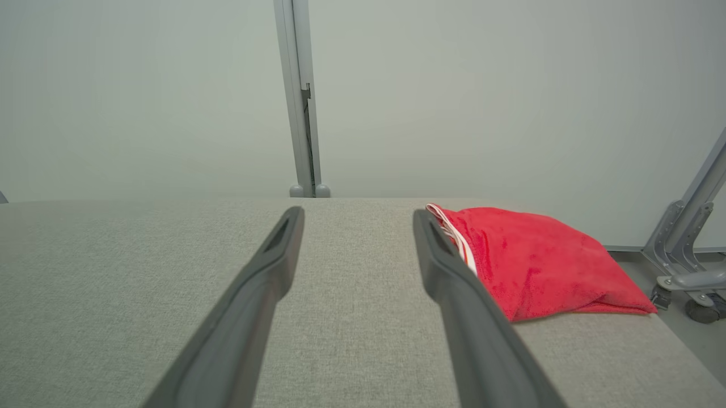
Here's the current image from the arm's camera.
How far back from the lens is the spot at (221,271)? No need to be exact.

30 centimetres

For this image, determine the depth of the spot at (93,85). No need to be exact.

63 centimetres

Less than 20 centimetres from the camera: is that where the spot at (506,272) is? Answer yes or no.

No

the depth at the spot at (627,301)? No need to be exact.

26 centimetres

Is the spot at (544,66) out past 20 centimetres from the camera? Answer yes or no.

Yes

